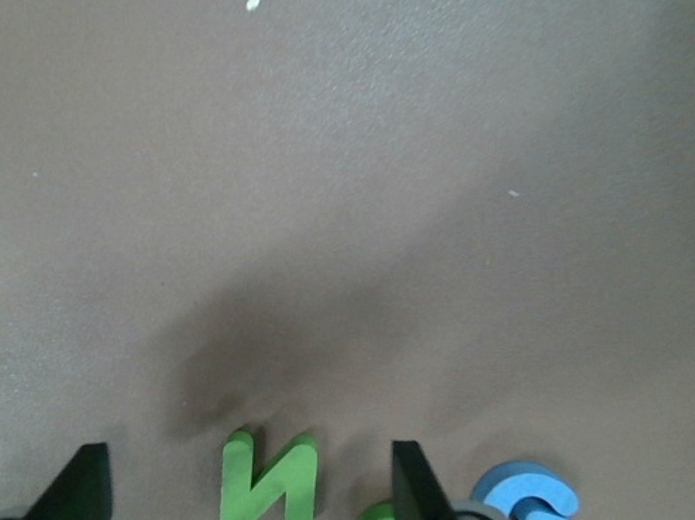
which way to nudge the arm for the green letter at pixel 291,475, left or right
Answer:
right
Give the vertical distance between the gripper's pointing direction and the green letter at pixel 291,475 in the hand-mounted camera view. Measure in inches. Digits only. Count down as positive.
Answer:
+0.4
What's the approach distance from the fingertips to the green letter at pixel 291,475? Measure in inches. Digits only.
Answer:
0.3
